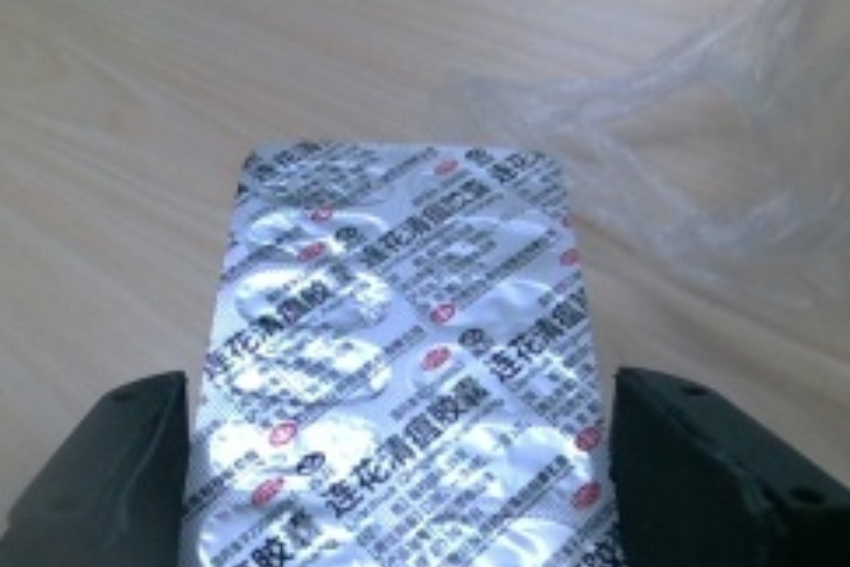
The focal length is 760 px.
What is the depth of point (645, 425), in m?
0.087
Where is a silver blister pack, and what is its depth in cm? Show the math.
Position in the image: (400, 495)
Edge pixels: (203, 375), (594, 390)
Span in pixels = sqrt((594 - 203)^2 + (390 - 375)^2) = 391 px
Physical span: about 5.0 cm
Depth = focal length * physical span / span in pixels = 760 * 5.0 / 391 = 9.7 cm
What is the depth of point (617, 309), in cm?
20.8
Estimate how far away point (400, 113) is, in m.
0.272
